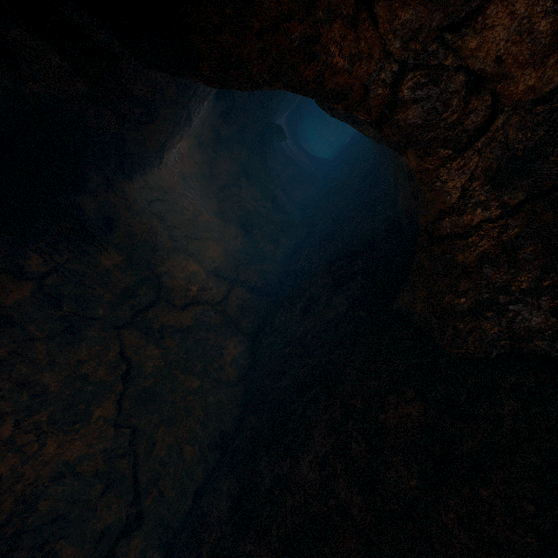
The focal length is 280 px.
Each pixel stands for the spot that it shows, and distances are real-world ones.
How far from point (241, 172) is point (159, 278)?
641cm

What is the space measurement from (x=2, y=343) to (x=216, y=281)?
4269 millimetres

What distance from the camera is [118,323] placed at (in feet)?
17.0

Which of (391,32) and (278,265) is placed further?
(278,265)

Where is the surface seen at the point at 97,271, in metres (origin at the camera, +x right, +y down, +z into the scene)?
(-3.53, -0.14, 5.42)

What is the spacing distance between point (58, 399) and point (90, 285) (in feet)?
6.60

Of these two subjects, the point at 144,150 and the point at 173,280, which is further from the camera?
the point at 173,280

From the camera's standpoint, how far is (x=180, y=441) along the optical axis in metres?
4.41

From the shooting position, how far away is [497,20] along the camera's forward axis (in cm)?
179

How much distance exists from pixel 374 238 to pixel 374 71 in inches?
150

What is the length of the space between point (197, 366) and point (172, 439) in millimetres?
1483

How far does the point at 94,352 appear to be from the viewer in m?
4.69

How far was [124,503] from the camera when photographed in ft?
12.9

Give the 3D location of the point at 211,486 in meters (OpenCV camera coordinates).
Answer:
(-0.96, 2.94, 3.96)

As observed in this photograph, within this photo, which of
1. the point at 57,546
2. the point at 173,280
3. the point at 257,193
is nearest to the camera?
the point at 57,546

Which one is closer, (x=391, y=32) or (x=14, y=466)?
(x=391, y=32)

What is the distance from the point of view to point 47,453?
3.86 meters

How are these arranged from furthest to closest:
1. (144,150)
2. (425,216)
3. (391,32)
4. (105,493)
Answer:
1. (144,150)
2. (105,493)
3. (425,216)
4. (391,32)

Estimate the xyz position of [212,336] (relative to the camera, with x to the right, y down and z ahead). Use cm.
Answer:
(-152, 132, 636)

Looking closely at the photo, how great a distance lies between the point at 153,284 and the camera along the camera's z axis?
6109 mm

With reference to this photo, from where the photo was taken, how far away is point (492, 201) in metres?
2.11

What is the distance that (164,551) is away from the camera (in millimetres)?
3693

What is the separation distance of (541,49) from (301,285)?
513cm
